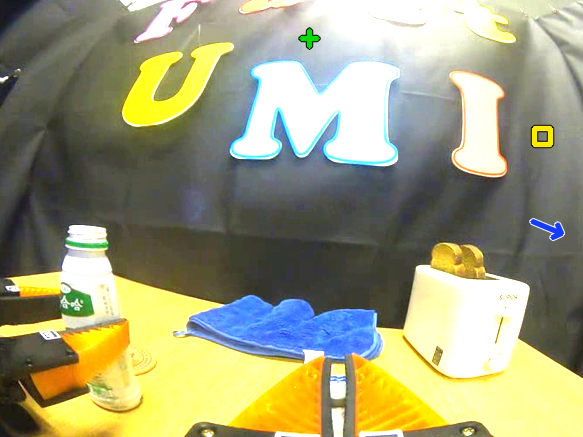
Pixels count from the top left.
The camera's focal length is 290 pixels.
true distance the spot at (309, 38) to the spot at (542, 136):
0.680 metres
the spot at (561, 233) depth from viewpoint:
0.393 metres
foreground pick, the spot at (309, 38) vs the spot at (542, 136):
the spot at (542, 136)
